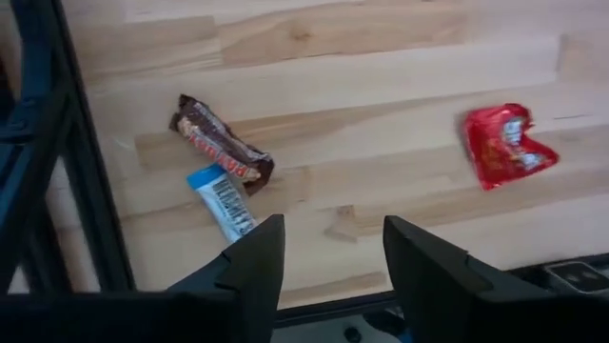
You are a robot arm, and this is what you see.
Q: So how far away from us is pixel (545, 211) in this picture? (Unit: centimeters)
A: 32.3 cm.
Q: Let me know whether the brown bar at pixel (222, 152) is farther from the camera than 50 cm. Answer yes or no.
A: No.
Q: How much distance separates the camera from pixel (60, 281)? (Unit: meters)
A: 0.270 m.
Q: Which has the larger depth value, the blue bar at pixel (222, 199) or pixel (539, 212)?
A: Pixel (539, 212).
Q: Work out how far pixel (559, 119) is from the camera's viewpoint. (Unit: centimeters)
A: 30.2 cm.
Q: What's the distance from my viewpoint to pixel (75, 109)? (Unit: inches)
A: 9.5 in.
